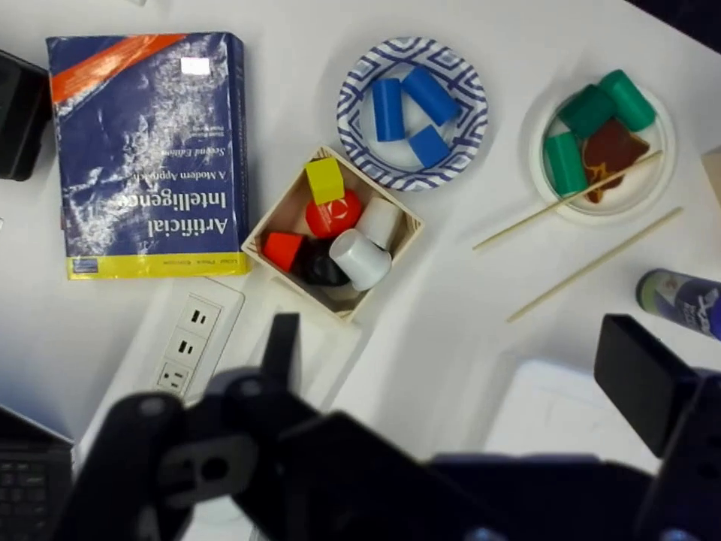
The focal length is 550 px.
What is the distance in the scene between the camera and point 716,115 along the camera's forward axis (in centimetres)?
59.5

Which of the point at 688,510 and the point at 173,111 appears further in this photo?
the point at 173,111

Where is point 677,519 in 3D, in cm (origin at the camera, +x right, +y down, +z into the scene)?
(4.2, 3.3, 7.3)

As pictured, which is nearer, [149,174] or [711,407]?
[711,407]

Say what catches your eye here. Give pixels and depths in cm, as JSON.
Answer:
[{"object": "patterned bowl", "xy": [475, 113], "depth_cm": 56.4}, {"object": "plate", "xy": [662, 162], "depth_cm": 58.9}]

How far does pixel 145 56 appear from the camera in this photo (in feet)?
1.759

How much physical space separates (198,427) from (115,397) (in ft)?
1.949

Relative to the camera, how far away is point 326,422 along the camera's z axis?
96 mm

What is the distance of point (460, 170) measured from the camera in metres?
0.569

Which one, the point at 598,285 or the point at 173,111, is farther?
the point at 598,285

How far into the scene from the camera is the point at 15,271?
0.616 m

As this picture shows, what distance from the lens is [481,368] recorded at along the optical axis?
631 millimetres

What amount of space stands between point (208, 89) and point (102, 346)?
12.45 inches

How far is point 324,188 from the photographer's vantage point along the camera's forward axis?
535 millimetres

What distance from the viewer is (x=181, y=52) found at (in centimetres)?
53.6

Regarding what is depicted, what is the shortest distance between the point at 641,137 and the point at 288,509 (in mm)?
608

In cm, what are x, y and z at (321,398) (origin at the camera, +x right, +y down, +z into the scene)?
(-4.5, 14.9, 63.8)

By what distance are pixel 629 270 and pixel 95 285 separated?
1.965 feet
